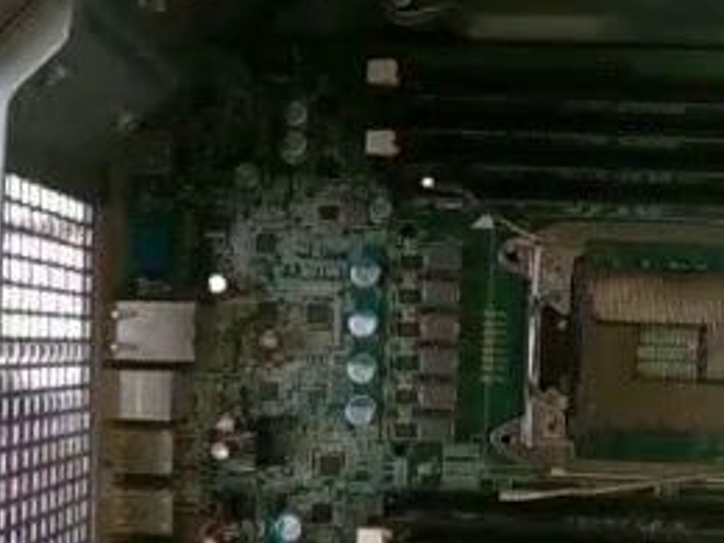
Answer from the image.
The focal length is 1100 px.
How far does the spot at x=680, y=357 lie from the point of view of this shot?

I'd say 329 millimeters.

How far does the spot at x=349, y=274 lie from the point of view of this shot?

I'd say 339 millimeters.

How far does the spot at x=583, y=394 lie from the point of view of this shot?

I'd say 329 millimeters.

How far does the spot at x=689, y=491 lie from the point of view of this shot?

I'd say 325 millimeters.

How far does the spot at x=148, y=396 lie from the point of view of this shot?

I'd say 313 millimeters.

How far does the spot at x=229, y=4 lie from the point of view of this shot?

I'd say 307 millimeters.

